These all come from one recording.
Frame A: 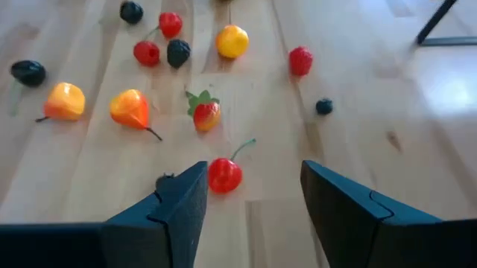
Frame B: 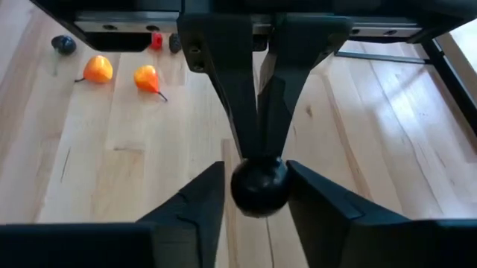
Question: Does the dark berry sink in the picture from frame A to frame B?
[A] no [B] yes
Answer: [B] yes

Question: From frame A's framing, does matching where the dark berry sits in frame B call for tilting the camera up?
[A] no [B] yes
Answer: [B] yes

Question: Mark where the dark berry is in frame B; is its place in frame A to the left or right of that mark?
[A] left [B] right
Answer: [A] left

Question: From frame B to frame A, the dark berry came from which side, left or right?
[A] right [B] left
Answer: [A] right

